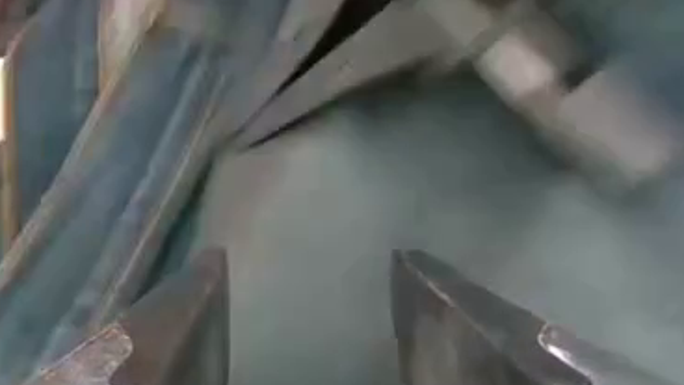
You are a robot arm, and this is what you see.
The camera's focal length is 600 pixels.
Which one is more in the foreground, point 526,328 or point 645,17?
point 526,328
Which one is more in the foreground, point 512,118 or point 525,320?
point 525,320
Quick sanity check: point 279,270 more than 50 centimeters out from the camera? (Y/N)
N
